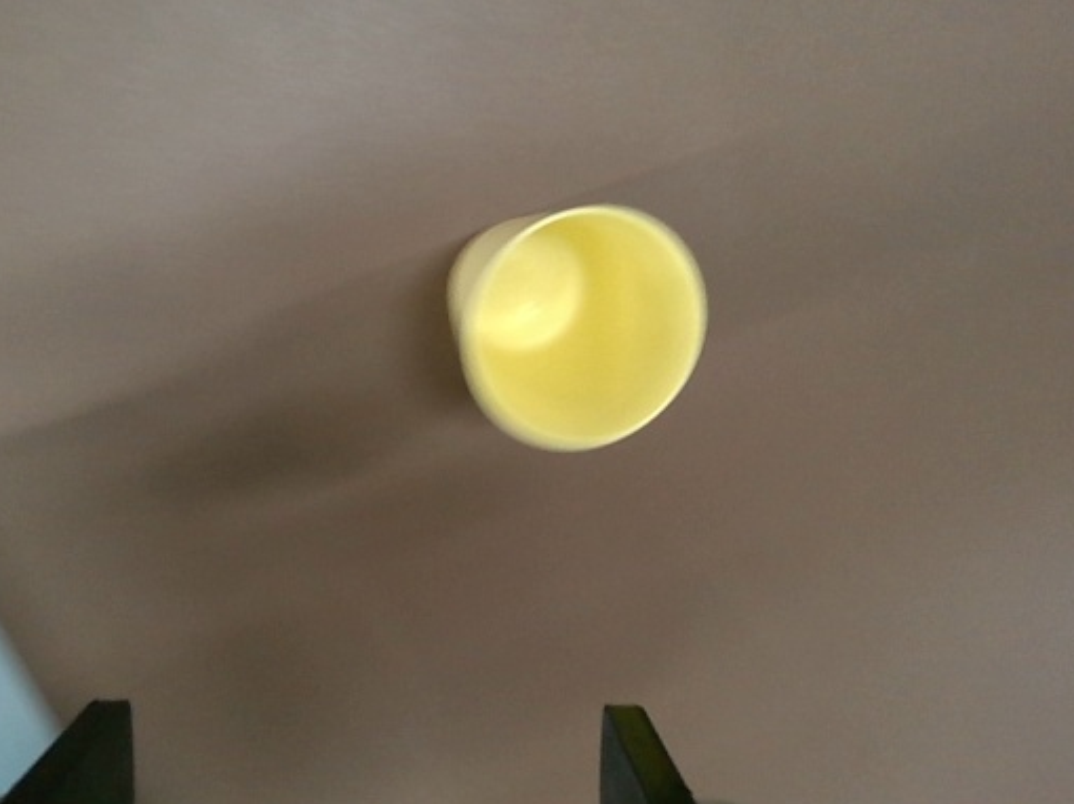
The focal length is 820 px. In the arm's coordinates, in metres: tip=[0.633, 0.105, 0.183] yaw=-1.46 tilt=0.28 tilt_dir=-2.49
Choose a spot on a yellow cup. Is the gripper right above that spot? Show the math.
Yellow cup: at (575, 306)
Where the gripper would land: (330, 423)
Offset right in the image ≈ 0.102 m
Offset up in the image ≈ 0.044 m
Image right, in the arm's axes = (cos(yaw), sin(yaw)) = (cos(-1.46), sin(-1.46)) = (0.111, -0.994)
Image up, in the arm's axes = (-sin(yaw), cos(yaw)) = (0.994, 0.111)
Move = offset right * image right + offset up * image up = 0.102 * (0.111, -0.994) + 0.044 * (0.994, 0.111) = (0.055, -0.097) m
Goal = tip + move = (0.633, 0.105) + (0.055, -0.097) = (0.688, 0.008) m
Length of the move = sqrt(0.055^2 + (-0.097)^2) = 0.112 m
Lined up (within 0.02 m)? 0.112 >= 0.02, so no
